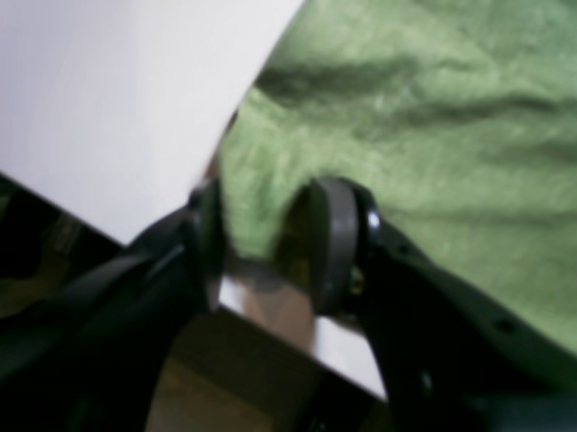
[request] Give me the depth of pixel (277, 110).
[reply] It's about 10.7 centimeters away.
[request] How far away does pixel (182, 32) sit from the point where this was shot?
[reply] I'd estimate 10.5 centimeters.
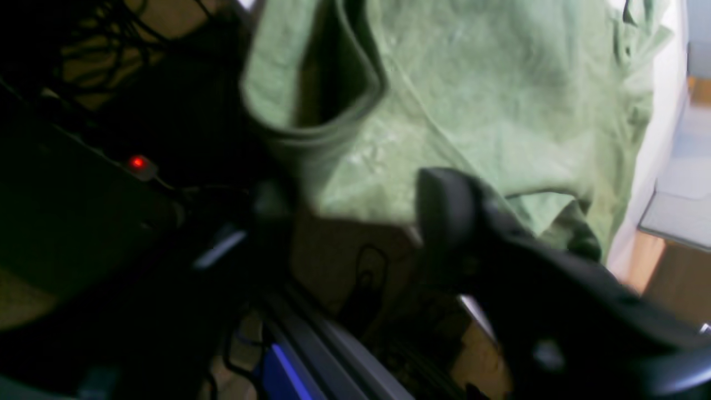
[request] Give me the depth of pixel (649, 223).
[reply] It's about 65.9 centimeters away.
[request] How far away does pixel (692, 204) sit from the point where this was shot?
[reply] I'd estimate 62.2 centimeters.
